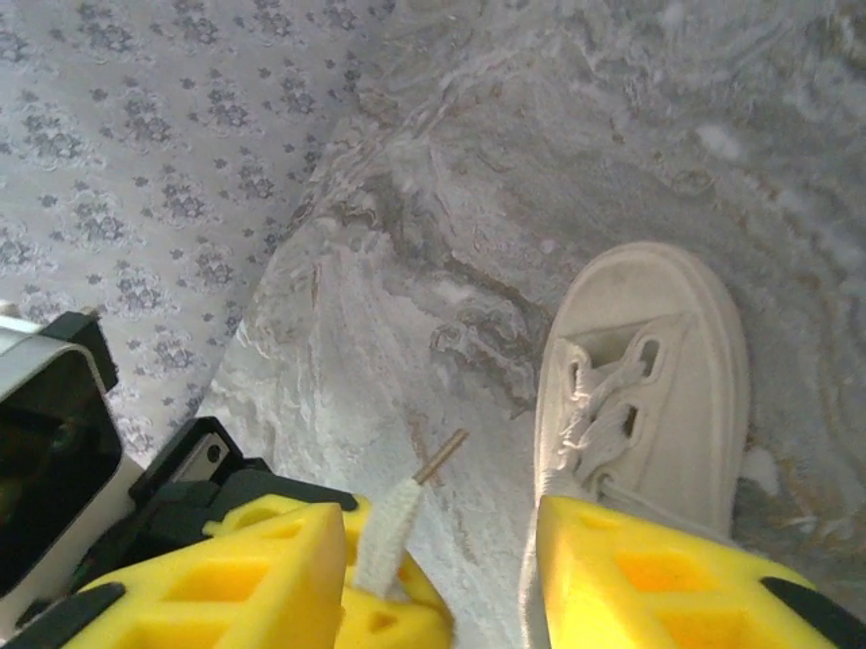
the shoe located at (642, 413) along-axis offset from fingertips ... 0.113 m
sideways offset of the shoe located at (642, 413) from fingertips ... right by 0.085 m
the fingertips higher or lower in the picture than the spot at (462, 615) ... higher
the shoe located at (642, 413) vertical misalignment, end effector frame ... down by 0.055 m
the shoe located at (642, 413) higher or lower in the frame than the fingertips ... higher
